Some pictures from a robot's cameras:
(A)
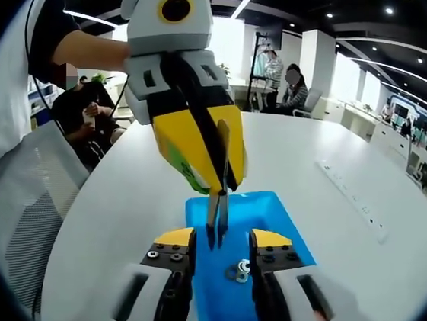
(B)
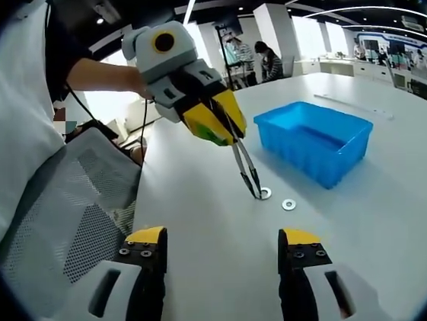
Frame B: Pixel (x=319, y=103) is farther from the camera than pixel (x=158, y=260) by 0.30m.
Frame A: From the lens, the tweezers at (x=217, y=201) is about 0.08m away.
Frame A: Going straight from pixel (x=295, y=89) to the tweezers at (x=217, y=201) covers 2.19m.
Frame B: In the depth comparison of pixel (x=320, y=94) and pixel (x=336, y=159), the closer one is pixel (x=336, y=159).
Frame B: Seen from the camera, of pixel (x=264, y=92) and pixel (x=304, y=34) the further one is pixel (x=304, y=34).
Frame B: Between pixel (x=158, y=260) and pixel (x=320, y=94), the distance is 0.60m.
